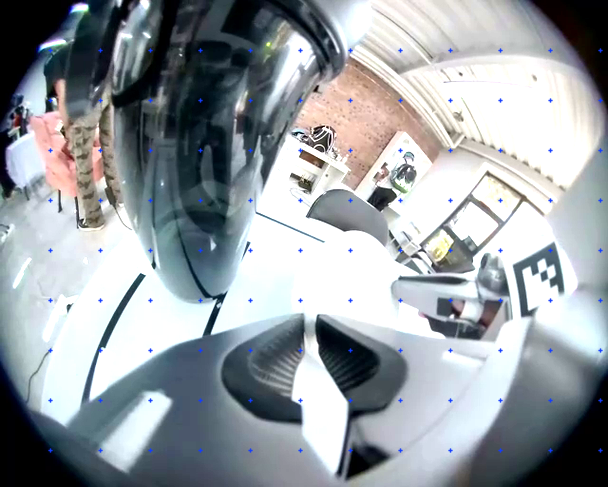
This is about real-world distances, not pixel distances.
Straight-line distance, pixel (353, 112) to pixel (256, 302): 306 centimetres.
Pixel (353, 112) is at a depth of 192 centimetres.
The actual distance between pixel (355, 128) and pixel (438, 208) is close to 218 centimetres.
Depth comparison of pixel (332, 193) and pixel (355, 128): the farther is pixel (355, 128).
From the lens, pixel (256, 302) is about 12 centimetres away.
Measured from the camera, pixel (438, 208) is 216 centimetres away.
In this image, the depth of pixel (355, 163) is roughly 257 centimetres.
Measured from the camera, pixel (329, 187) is 260 centimetres away.
